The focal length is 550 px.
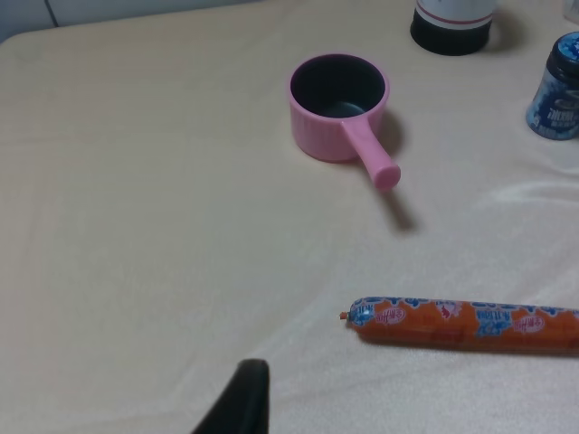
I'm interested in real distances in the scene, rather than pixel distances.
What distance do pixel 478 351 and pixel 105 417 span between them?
252mm

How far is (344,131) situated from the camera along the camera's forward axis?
440mm

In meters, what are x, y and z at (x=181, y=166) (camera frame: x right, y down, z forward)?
(-0.101, -0.048, 0.490)

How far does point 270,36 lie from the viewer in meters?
0.596

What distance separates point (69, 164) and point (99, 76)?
11.8 centimetres

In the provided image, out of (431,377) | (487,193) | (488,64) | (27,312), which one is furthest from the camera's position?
(488,64)

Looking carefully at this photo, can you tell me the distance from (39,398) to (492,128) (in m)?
0.427

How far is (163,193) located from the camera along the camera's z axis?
1.546 ft

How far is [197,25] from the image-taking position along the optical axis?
0.609m

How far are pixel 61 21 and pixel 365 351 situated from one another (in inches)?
19.78

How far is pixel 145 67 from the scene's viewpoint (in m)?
0.571

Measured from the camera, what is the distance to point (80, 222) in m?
0.456

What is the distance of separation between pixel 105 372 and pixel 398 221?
0.247 meters

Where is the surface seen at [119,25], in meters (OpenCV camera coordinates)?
(-0.194, -0.216, 0.614)

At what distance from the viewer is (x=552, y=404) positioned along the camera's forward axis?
0.356 meters

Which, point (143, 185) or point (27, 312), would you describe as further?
point (143, 185)

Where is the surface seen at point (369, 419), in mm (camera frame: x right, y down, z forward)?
(48, 128, 354)

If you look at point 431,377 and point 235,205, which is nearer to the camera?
point 431,377

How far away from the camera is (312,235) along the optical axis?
0.440 meters

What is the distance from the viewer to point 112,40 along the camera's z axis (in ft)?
1.962

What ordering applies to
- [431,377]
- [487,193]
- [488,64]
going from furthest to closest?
[488,64]
[487,193]
[431,377]

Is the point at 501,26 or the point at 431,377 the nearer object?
the point at 431,377

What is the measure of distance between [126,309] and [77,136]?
0.197 m
